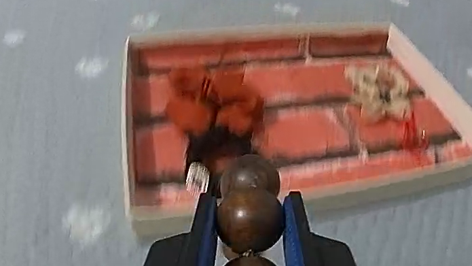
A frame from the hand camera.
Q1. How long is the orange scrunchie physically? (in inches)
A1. 3.4 inches

